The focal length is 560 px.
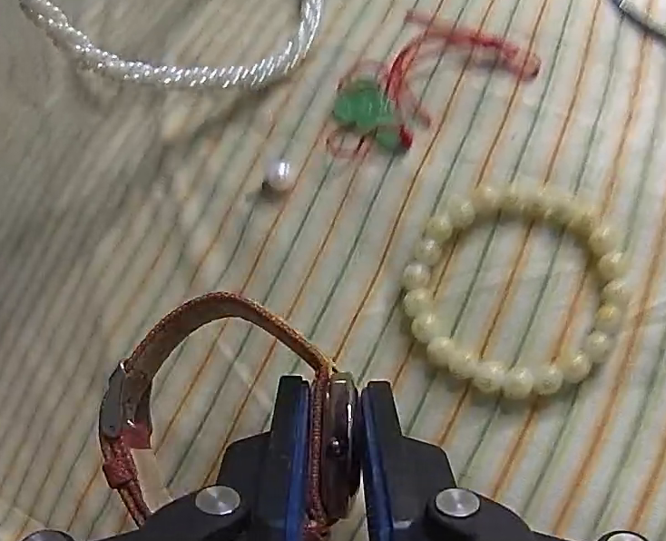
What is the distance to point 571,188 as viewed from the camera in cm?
14.9

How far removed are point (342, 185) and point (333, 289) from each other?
0.109 ft

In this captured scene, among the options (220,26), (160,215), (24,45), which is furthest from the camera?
(24,45)

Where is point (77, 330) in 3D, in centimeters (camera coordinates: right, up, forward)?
(-9.3, -2.3, 18.8)

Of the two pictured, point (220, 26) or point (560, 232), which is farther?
point (220, 26)

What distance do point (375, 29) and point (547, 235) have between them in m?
0.099

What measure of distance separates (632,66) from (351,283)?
11.5 cm

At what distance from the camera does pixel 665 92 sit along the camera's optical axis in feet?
0.483

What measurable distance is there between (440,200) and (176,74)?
0.119m

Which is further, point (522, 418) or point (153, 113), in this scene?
point (153, 113)

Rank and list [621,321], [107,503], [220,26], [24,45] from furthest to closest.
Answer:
[24,45], [220,26], [107,503], [621,321]

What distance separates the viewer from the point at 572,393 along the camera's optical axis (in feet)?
0.437

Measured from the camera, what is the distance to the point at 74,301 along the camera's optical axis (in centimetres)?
19.3

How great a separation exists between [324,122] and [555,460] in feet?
0.416

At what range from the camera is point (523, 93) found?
0.534ft

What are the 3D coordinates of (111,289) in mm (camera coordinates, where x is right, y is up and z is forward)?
(-79, -7, 189)

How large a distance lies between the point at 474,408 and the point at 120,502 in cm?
11.5

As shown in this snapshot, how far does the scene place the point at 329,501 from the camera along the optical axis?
0.109 m

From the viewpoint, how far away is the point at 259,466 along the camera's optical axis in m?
0.091

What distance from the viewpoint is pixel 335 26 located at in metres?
0.195

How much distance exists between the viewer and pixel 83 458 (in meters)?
0.171

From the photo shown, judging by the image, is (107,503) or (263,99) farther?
(263,99)

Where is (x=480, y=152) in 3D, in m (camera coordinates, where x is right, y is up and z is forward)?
(0.044, 0.035, 0.162)
